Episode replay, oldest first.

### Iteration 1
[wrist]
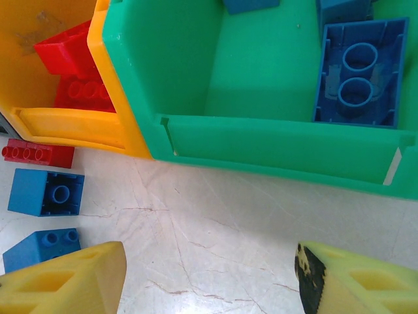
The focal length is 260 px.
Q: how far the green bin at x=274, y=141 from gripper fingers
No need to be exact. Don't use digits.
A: two inches

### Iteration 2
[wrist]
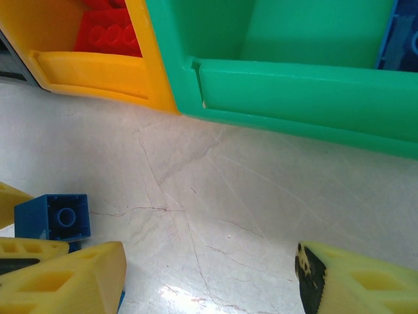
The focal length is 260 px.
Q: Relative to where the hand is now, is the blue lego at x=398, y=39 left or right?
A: right
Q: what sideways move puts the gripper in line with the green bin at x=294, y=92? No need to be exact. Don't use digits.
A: right one inch
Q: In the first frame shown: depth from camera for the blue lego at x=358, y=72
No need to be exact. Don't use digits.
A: four inches

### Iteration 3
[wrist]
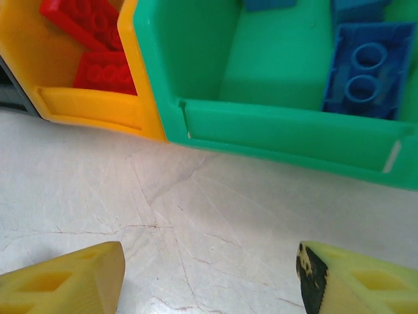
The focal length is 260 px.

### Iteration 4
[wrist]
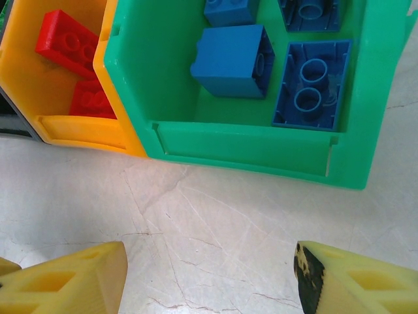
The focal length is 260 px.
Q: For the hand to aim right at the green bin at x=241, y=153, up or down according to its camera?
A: up

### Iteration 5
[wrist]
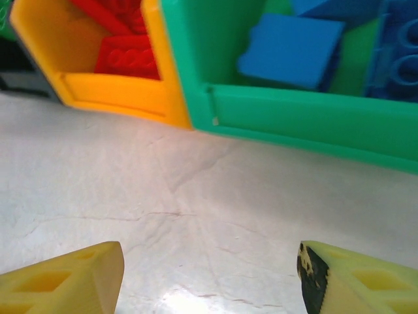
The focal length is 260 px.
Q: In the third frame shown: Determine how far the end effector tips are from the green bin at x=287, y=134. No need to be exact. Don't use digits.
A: two inches
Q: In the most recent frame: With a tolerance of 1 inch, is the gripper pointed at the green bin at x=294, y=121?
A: no
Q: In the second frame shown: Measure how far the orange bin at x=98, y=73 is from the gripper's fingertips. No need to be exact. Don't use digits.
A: four inches
